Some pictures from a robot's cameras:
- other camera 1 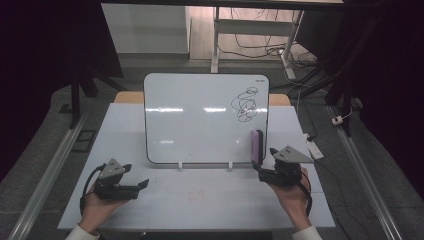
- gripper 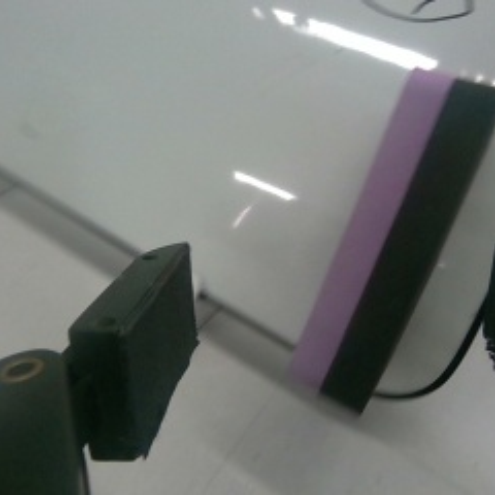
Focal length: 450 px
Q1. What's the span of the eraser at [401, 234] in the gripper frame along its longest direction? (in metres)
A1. 0.107 m.

